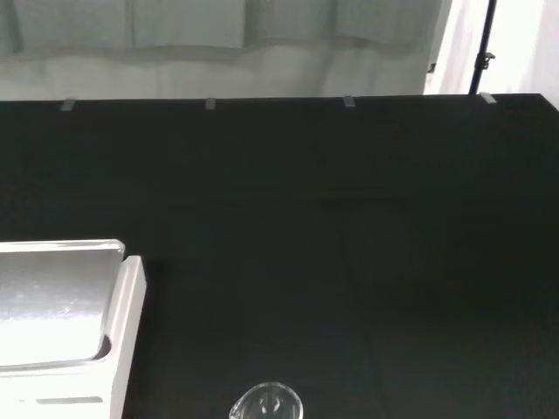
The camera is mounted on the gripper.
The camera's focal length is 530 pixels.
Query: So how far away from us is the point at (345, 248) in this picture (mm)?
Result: About 706 mm.
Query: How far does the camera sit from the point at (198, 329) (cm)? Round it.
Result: About 59 cm.
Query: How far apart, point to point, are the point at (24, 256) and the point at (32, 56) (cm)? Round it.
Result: About 84 cm.
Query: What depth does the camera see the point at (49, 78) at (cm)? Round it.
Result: About 128 cm.
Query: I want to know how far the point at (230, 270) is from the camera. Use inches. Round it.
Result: About 26 in.
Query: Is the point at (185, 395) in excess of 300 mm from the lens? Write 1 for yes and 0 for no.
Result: 1
